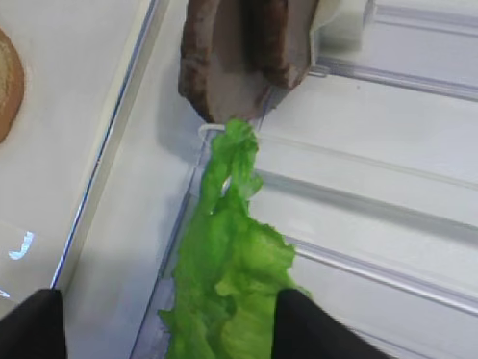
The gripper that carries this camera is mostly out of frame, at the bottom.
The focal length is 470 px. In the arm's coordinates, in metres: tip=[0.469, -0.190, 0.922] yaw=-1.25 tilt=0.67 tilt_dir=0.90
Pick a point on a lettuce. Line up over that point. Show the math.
Lettuce: at (234, 290)
Going straight down, the gripper lands at: (218, 335)
Offset right in the image ≈ 0.009 m
Offset up in the image ≈ 0.014 m
Image right, in the arm's axes = (cos(yaw), sin(yaw)) = (cos(-1.25), sin(-1.25)) = (0.315, -0.949)
Image up, in the arm's axes = (-sin(yaw), cos(yaw)) = (0.949, 0.315)
Move = offset right × image right + offset up × image up = 0.009 × (0.315, -0.949) + 0.014 × (0.949, 0.315) = (0.016, -0.004) m
Target = tip + move = (0.469, -0.190) + (0.016, -0.004) = (0.485, -0.194) m
Distance to move = √(0.016² + (-0.004)²) = 0.016 m
Already lined up (within 0.02 m)? 0.016 < 0.02, so yes
